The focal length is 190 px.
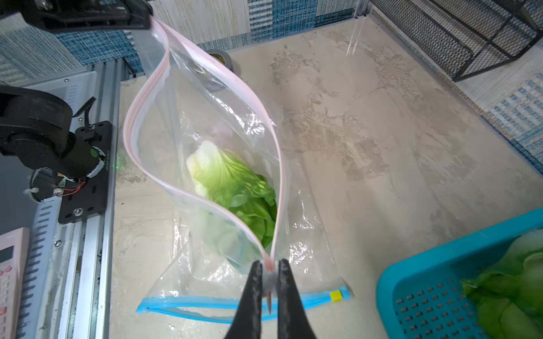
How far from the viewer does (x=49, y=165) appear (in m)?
0.29

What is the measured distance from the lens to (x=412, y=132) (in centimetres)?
38.1

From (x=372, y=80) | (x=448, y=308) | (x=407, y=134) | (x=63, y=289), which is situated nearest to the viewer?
(x=448, y=308)

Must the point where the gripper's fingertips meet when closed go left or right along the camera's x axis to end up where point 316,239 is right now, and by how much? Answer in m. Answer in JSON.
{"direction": "right", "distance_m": 0.075}

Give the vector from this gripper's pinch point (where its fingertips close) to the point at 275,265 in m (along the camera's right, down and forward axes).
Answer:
(0.003, -0.004, 0.002)

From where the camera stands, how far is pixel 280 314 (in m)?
0.07

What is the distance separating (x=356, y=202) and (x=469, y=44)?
0.39 m

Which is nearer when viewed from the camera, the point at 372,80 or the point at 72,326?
the point at 72,326

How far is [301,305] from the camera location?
7.0cm

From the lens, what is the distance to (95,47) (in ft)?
1.60

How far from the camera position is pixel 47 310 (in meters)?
0.27

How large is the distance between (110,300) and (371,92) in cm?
59.4

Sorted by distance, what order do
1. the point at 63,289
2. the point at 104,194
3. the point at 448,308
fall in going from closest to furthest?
the point at 448,308
the point at 63,289
the point at 104,194

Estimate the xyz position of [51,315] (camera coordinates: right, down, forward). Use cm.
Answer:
(-30.6, 19.4, 26.8)

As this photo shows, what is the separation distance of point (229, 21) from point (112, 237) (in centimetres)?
55.5

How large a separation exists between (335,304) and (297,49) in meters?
0.53

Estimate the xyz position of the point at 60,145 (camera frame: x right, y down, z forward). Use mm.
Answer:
(-306, -31, 279)

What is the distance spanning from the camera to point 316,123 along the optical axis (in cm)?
39.7

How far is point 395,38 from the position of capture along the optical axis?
511mm

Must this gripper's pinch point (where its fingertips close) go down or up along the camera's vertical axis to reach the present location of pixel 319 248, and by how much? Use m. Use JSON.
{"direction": "down", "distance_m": 0.064}

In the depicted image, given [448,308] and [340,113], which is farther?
[340,113]

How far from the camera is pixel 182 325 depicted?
25.7 centimetres

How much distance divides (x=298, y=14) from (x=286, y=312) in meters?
0.70

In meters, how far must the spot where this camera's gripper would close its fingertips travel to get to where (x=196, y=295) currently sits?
0.23

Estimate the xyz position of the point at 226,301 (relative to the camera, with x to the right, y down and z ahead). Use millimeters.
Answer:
(-59, 174, 265)

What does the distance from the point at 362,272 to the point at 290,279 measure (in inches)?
9.88

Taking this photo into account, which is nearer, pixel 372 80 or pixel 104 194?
pixel 104 194
